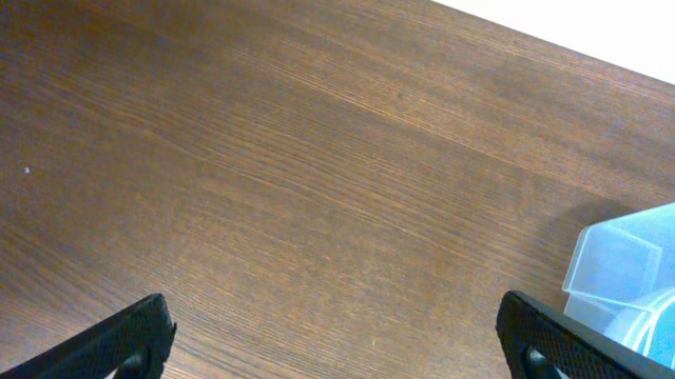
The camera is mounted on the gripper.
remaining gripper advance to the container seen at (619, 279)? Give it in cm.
16.9 centimetres
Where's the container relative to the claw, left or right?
right
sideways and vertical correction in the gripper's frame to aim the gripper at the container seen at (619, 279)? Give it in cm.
right 25.3 centimetres and down 13.5 centimetres
